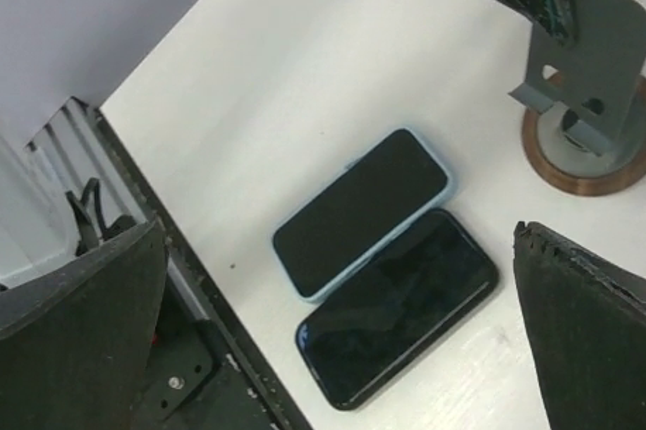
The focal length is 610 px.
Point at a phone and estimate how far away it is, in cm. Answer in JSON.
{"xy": [423, 282], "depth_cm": 42.7}
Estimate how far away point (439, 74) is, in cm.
50.2
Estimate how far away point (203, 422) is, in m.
0.472
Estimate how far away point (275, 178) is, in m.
0.537
